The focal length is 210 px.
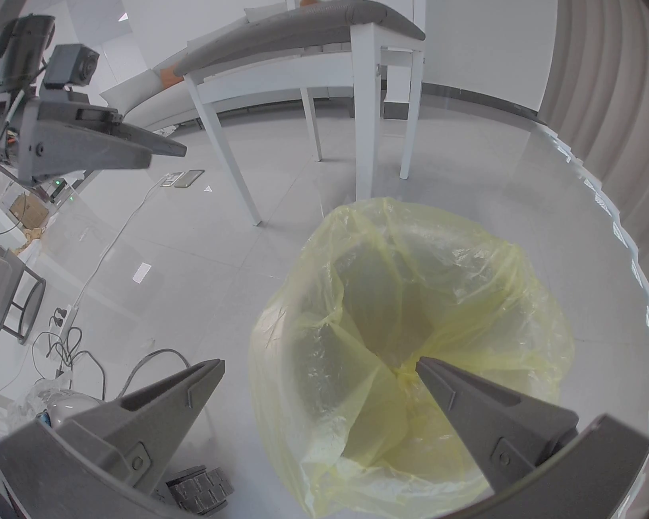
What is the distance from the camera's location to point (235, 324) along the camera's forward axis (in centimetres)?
42.0

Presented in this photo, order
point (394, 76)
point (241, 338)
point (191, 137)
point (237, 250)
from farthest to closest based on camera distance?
point (191, 137), point (394, 76), point (237, 250), point (241, 338)

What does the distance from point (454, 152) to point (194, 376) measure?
1.031 meters

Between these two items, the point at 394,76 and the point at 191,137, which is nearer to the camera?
the point at 394,76

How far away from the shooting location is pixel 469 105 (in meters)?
1.156

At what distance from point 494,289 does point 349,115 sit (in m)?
1.242

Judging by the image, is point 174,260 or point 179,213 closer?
point 174,260

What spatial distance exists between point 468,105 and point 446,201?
1.390m

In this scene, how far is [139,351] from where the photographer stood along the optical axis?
392 mm

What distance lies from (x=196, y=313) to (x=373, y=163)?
49.7cm

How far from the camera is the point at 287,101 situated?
4.262 feet

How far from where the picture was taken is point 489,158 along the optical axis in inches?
27.40

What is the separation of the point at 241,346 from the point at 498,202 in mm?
839

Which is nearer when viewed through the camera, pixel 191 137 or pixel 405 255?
pixel 405 255

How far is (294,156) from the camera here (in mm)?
810

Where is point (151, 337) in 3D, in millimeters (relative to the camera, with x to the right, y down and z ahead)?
(-448, 203, 415)

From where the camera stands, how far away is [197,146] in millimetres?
1122

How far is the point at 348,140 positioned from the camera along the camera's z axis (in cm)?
84.9

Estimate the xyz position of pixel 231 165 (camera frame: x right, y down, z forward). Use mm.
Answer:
(-217, -220, 431)

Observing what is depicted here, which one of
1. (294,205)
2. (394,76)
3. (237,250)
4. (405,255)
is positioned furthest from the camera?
(394,76)

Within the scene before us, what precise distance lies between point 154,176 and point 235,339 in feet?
4.066

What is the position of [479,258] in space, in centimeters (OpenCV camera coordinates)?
(13.7, -0.1, 15.8)

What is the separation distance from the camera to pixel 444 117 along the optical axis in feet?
3.212
